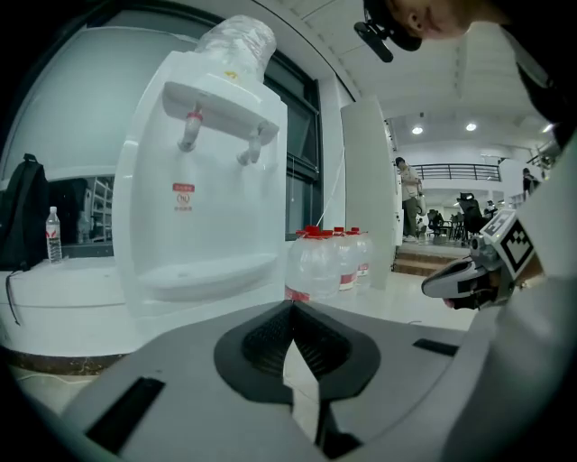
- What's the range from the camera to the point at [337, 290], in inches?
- Roughly 22.0 inches.
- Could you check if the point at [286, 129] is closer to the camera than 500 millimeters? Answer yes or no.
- Yes.
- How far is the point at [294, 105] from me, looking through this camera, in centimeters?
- Roughly 117.7 centimeters.
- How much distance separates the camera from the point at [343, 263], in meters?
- Roughly 0.720 meters.
